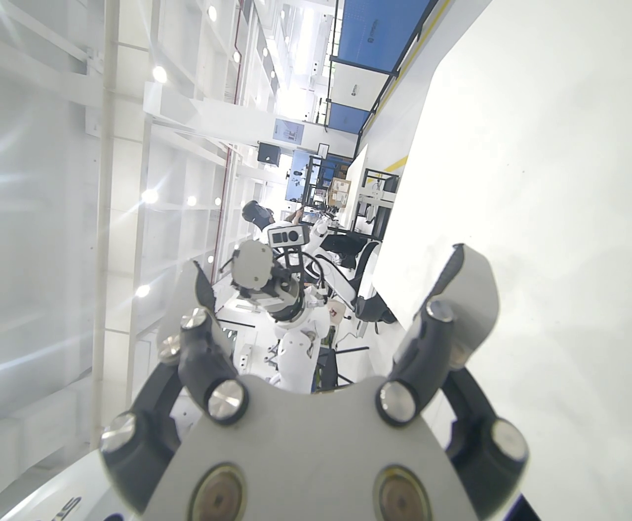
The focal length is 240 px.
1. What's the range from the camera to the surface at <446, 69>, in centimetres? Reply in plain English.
The surface at <446, 69> sits 47.2 centimetres from the camera.
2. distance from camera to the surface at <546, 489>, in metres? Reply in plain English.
From the viewpoint of this photo, the surface at <546, 489> is 0.163 metres away.
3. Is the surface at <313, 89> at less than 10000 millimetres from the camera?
Yep.
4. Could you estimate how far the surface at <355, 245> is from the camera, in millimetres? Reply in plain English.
From the viewpoint of this photo, the surface at <355, 245> is 2540 millimetres away.
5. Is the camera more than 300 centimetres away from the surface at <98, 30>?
Yep.
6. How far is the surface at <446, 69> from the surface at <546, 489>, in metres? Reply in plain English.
Taking depth into account, the surface at <446, 69> and the surface at <546, 489> are 0.645 metres apart.
